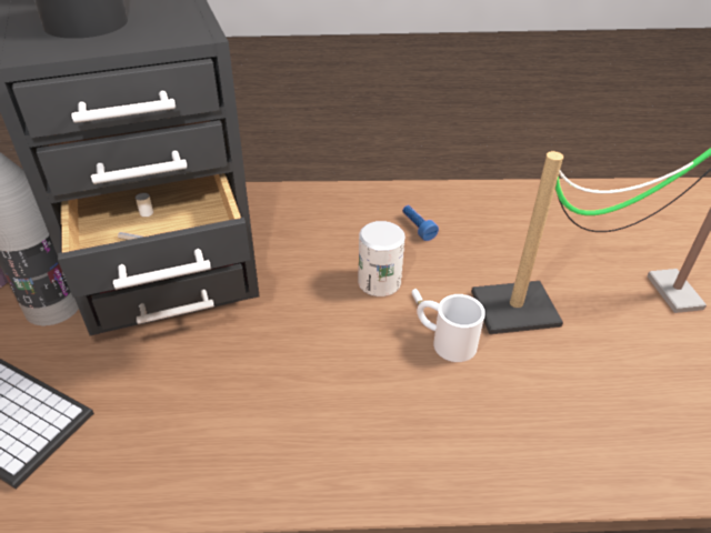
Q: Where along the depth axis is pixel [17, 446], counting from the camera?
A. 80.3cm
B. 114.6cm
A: A.
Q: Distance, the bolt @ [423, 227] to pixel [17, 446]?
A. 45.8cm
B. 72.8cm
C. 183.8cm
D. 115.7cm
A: B.
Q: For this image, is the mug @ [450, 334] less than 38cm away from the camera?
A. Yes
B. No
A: B.
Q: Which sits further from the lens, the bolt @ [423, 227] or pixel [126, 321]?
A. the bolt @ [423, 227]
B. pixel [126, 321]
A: A.
